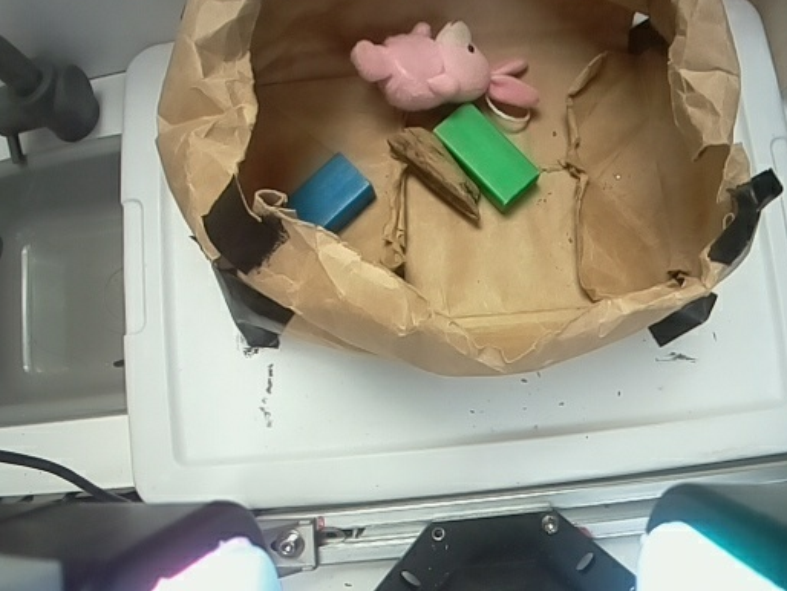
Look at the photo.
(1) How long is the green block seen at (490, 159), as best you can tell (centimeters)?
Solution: I'd guess 6.4 cm.
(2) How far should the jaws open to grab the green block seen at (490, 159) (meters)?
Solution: 0.032 m
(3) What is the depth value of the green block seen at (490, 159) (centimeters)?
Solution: Somewhere near 30.0 cm.
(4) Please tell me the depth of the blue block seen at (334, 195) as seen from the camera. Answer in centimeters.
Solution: The camera is 29.5 cm from the blue block seen at (334, 195).
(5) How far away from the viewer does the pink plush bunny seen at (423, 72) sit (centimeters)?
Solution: The depth is 27.7 cm.
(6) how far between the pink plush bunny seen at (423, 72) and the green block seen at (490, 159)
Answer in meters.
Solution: I get 0.062 m.
